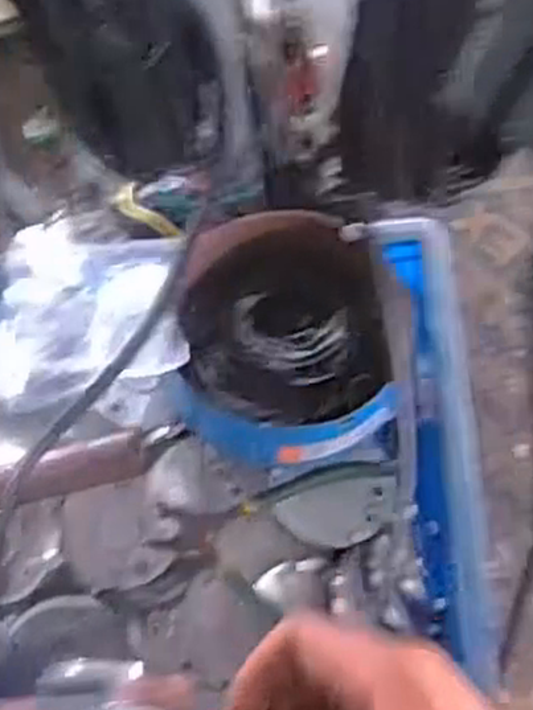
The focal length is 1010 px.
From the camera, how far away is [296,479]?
59.2 cm

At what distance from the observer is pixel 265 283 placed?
1.970ft

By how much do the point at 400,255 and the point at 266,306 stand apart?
10.1 cm

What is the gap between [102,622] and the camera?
65.0 cm

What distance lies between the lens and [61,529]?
62.4cm

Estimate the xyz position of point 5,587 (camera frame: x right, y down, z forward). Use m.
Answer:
(-0.159, 0.142, 0.621)

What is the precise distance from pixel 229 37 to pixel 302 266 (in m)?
0.248

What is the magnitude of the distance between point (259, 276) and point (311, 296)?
0.033 metres

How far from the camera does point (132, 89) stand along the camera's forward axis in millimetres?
374

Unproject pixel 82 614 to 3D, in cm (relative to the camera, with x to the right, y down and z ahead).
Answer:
(-11.7, 16.4, 64.3)

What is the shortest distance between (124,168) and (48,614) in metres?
0.330

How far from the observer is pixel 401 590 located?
592 mm

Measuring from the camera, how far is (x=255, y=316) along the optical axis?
0.599 m

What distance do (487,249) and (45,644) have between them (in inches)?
16.87

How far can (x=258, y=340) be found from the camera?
1.960 ft

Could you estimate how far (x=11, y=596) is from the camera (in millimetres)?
616

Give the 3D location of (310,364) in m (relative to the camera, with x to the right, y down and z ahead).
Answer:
(0.026, 0.005, 0.597)
